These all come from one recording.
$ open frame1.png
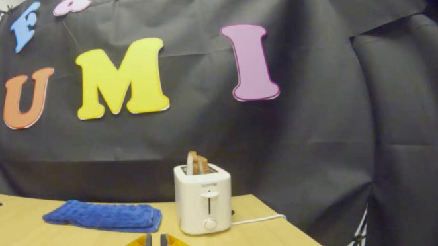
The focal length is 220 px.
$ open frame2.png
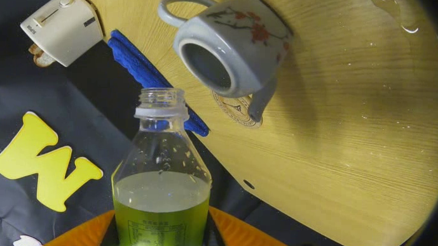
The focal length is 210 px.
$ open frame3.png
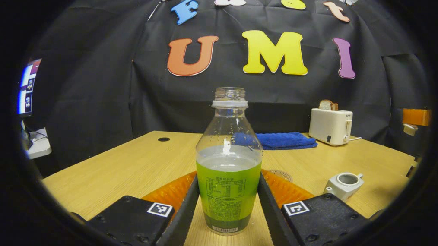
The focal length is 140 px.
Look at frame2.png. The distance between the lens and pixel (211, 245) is 10.2 cm.
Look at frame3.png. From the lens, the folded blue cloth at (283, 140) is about 45.9 cm away.
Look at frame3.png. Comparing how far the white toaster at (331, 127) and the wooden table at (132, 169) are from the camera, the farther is the white toaster.
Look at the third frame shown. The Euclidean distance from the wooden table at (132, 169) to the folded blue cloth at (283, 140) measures 48.9 cm.
